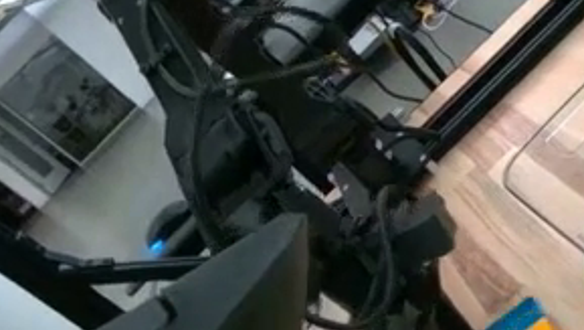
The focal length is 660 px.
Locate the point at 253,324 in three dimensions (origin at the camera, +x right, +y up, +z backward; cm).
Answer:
(-0.4, -1.9, -8.0)

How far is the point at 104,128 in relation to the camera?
16.419 ft

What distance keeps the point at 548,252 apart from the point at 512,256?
0.041 metres

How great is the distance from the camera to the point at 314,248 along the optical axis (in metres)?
0.472

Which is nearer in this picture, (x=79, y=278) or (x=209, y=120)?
(x=209, y=120)

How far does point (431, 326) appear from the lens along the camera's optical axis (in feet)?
1.558

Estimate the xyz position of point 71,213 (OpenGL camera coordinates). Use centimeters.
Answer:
(-151.0, -33.1, -488.6)

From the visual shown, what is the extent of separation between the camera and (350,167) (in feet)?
2.667

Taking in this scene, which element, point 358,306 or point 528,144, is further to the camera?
point 528,144

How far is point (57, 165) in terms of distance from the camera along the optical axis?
499.3 cm

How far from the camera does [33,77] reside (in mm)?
4770

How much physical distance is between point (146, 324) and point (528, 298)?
48.9cm

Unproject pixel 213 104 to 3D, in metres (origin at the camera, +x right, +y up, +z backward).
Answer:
(-0.055, 0.045, -0.492)

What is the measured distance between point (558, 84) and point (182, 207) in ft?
2.470

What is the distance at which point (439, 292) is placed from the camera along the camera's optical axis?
51.9 cm

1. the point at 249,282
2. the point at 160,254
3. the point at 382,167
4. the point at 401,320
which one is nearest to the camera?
the point at 249,282

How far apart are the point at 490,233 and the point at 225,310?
1.945 feet

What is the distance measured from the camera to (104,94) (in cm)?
495.5

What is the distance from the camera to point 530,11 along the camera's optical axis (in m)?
0.870

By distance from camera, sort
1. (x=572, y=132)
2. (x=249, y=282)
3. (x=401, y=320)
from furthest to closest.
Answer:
(x=572, y=132)
(x=401, y=320)
(x=249, y=282)

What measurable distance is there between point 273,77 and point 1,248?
36.4 cm

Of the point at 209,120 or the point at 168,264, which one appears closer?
the point at 209,120

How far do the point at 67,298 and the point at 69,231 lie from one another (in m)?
4.150
